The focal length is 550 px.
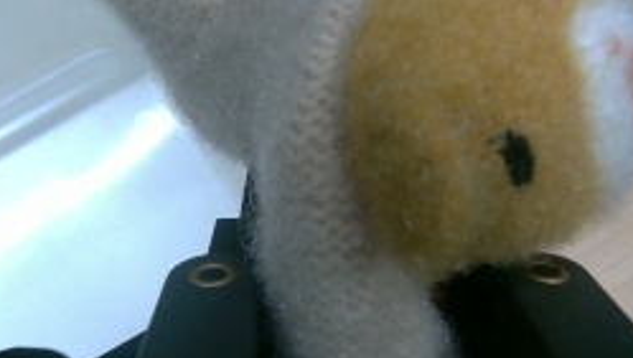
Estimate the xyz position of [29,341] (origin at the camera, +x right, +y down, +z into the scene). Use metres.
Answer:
(-0.132, 0.075, 0.247)

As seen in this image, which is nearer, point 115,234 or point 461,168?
point 461,168

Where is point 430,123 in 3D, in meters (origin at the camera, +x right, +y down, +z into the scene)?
(0.014, -0.007, 0.068)

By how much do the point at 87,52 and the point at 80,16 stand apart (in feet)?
0.060

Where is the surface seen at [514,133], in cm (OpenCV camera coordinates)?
(2.4, -0.6, 6.9)

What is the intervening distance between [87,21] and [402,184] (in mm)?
264

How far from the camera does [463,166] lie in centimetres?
6.9

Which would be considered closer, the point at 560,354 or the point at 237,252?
the point at 560,354

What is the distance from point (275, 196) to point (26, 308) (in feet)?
0.740

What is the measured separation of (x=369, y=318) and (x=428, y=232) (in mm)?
14

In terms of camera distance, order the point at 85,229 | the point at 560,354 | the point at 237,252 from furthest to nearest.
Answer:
the point at 85,229, the point at 237,252, the point at 560,354

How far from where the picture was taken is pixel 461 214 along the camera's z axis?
6.9cm

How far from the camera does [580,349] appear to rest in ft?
0.202

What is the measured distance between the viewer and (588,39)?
71 mm

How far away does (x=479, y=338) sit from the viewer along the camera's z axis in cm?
7.9

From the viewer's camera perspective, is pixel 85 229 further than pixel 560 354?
Yes

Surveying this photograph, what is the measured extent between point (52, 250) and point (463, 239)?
23.8 centimetres

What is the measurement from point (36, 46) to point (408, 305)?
0.271 meters

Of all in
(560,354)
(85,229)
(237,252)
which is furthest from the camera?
(85,229)

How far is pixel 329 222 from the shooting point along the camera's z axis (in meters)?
0.072

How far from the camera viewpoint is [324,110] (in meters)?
0.072

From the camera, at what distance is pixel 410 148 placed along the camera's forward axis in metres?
0.069

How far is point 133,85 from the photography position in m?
0.285
